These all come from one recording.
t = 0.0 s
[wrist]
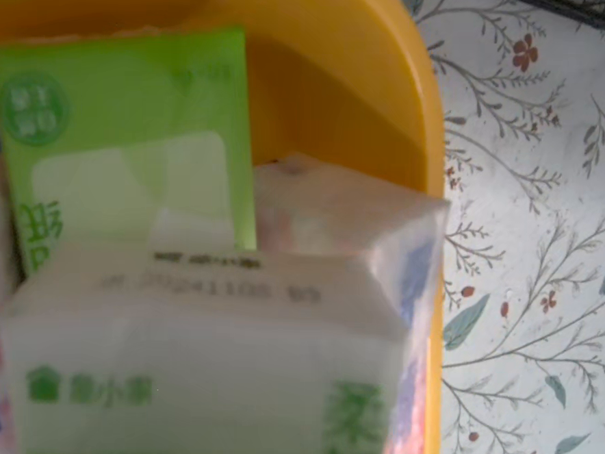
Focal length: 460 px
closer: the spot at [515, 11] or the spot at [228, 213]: the spot at [228, 213]
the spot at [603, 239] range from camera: 0.295 metres
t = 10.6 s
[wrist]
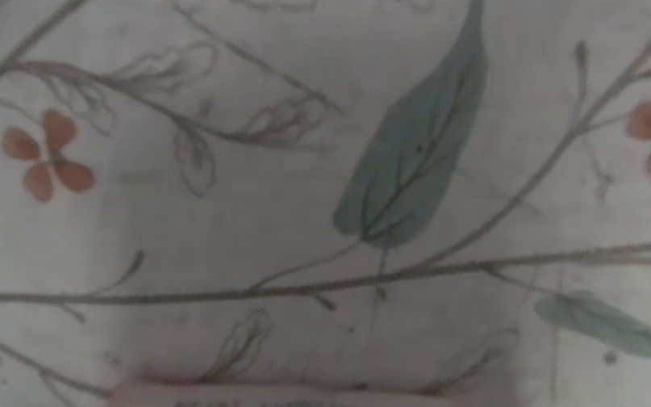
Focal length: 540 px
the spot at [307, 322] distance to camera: 0.083 metres
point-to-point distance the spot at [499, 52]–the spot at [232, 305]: 0.050 metres
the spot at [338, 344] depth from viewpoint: 0.083 metres
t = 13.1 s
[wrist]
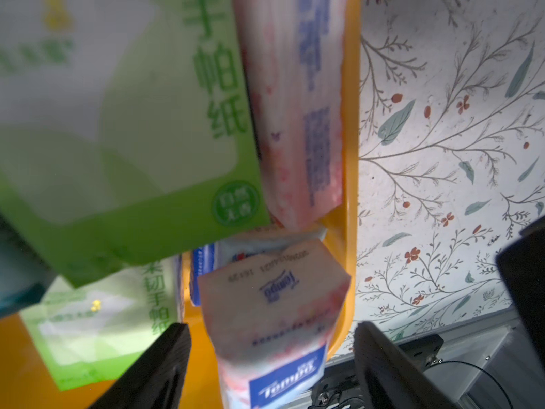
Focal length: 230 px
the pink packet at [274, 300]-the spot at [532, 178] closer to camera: the pink packet at [274, 300]
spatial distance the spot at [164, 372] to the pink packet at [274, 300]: 0.043 metres
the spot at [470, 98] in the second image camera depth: 0.074 metres
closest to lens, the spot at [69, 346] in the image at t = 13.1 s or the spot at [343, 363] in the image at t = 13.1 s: the spot at [69, 346] in the image at t = 13.1 s
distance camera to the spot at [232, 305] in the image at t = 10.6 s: 0.082 metres
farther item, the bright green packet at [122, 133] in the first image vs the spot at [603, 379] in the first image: the spot at [603, 379] in the first image
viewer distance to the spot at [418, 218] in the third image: 0.213 metres
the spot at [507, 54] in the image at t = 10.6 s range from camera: 0.073 metres
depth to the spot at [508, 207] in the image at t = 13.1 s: 0.249 metres
